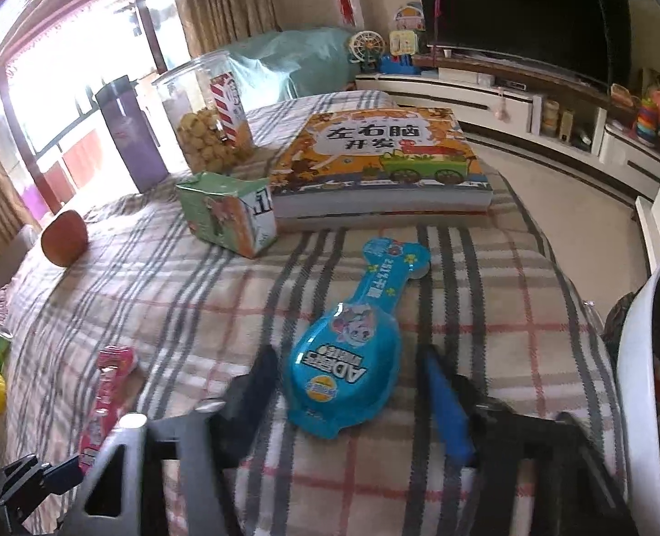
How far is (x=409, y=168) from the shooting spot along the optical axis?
17.8 centimetres

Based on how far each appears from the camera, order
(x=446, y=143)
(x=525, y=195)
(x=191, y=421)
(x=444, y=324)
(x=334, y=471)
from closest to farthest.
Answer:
(x=191, y=421)
(x=334, y=471)
(x=444, y=324)
(x=446, y=143)
(x=525, y=195)

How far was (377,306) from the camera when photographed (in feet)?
0.390

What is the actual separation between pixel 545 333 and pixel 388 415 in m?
0.080

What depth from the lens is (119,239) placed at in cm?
28.0

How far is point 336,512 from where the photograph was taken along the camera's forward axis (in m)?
0.077

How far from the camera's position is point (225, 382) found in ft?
0.405

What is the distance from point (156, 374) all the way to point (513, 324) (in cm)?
19.1

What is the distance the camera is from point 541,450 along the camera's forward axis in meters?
0.046

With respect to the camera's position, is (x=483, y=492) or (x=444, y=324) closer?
(x=483, y=492)

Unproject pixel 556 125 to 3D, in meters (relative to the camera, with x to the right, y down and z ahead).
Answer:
(1.115, -0.736, 0.928)

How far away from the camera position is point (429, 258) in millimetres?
141

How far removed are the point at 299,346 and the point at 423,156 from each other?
160mm

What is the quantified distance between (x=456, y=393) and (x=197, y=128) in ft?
1.121

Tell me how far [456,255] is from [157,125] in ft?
12.647

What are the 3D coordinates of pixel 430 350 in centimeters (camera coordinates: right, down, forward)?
(3.9, 3.2, 10.1)

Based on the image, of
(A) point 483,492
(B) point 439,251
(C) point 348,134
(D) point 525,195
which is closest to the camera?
(A) point 483,492

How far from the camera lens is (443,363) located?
9.1 centimetres

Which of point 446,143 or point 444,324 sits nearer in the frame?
point 444,324

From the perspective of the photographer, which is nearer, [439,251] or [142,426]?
[142,426]

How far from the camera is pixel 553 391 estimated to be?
7.7cm

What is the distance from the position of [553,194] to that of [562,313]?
1199 millimetres

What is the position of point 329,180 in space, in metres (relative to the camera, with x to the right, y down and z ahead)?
(-0.001, -0.059, 0.185)
